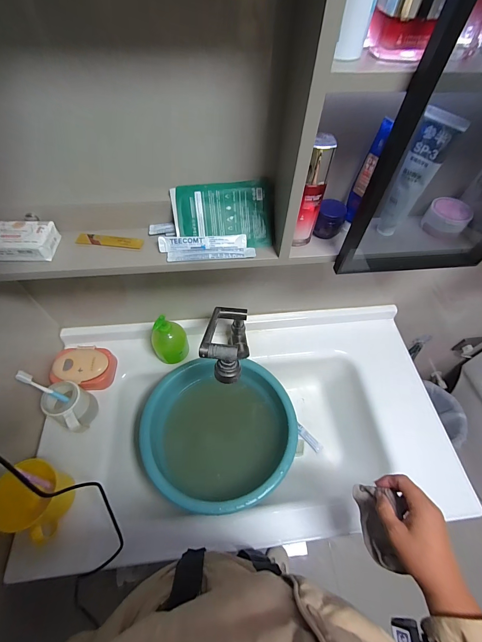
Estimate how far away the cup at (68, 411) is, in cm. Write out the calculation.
Endpoints: (42, 393), (91, 423)
Physical size ≈ 12.6 cm
Size in the image = √((91 - 42)² + (423 - 393)²) = 57 px
Focal length ≈ 290 px
Depth = focal length × physical size / size in the image = 290 × 12.6 / 57 = 64.1 cm
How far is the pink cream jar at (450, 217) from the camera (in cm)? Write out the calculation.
Endpoints: (422, 218), (472, 218)
Physical size ≈ 8.9 cm
Size in the image = 472 - 422 = 50 px
Depth = focal length × physical size / size in the image = 290 × 8.9 / 50 = 51.6 cm
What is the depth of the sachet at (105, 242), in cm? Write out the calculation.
Endpoints: (77, 238), (143, 245)
Physical size ≈ 11.2 cm
Size in the image = √((143 - 77)² + (245 - 238)²) = 66 px
Depth = focal length × physical size / size in the image = 290 × 11.2 / 66 = 49.2 cm
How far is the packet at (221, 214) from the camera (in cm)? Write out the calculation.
Endpoints: (172, 214), (270, 214)
Physical size ≈ 16.2 cm
Size in the image = 270 - 172 = 98 px
Depth = focal length × physical size / size in the image = 290 × 16.2 / 98 = 47.9 cm
